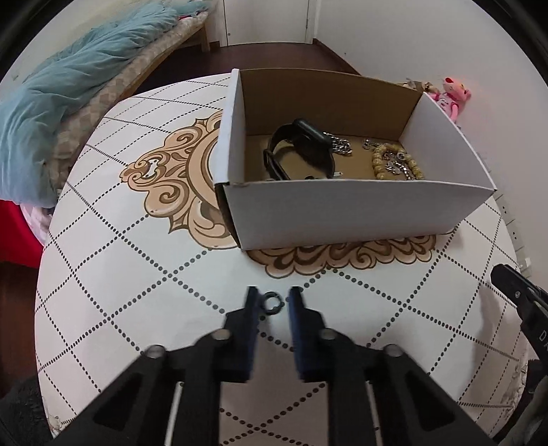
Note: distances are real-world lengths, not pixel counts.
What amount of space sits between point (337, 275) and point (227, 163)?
0.322 ft

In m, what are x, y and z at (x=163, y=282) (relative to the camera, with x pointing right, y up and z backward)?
(-0.075, -0.039, -0.129)

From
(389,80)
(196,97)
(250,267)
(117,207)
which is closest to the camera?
(250,267)

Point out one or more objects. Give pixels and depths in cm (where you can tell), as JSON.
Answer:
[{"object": "black band", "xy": [299, 144]}, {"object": "small black ring", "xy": [271, 302]}, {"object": "silver chain", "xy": [339, 147]}, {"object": "beaded bracelet", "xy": [394, 161]}, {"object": "open white cardboard box", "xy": [341, 215], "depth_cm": 10.7}, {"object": "round patterned table", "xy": [129, 278], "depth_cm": 12.9}]

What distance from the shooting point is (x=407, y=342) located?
11.1cm

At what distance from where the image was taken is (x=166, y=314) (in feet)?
0.391

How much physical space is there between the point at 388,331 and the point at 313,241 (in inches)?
3.17

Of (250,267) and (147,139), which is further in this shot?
(147,139)

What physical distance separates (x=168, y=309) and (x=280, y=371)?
8.1 centimetres

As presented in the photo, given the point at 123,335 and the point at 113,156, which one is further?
the point at 113,156

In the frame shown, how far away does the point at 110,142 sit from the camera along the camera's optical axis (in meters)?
0.206

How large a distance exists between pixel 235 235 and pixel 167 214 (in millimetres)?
71

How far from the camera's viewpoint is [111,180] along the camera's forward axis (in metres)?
0.174

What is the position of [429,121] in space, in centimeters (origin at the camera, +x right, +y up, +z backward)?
(14.5, 9.7, -14.9)

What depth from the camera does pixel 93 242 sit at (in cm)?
14.1

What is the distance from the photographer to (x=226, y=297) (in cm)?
12.7

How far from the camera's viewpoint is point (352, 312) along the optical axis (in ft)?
0.404

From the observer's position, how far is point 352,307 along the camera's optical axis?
12.5 centimetres
